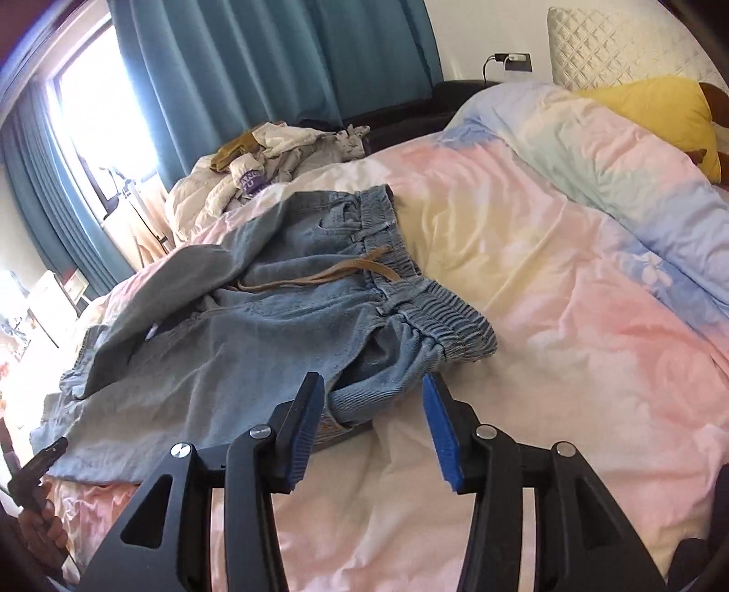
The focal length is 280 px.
Query: How far is the pale blue denim trousers located at (254, 346) from where the picture was taken? Use centimetres. Tell me briefly.
Result: The depth is 29.0 centimeters.
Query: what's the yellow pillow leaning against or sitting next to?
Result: it's next to a cream quilted headboard or cushion, behind the bunched-up duvet.
Query: How far away does the elastic waistband located at (438, 318) sit from the point where this was shot? Use centimetres. Tell me briefly.
Result: Maybe 21.4 centimeters.
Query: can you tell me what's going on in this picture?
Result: a two-fingered black and blue gripper is reaching over a pastel tie-dye style bed with a pair of blue denim trousers laid across it, with a pile of clothes and blue curtains behind.
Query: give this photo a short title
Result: robot gripper over jeans on a bed
Query: How far does the elastic waistband located at (438, 318) sit from the pale blue denim trousers located at (254, 346)? Use centimetres. Tell me briefly.
Result: Straight line: 20.0 centimeters.
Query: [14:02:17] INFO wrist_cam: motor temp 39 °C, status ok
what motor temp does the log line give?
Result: 39 °C
Query: So how far away from us is the spot at pixel (337, 482) in this picture? Use centimetres. Tell me briefly.
Result: Maybe 18.8 centimeters.
